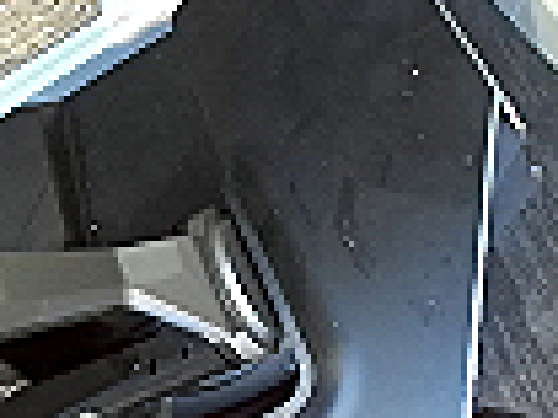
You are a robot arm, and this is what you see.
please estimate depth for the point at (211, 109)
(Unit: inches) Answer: About 18 inches.
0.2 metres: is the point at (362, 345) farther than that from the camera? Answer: Yes.
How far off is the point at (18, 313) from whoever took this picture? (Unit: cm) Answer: About 18 centimetres.
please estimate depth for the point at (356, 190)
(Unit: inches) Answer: About 16 inches.
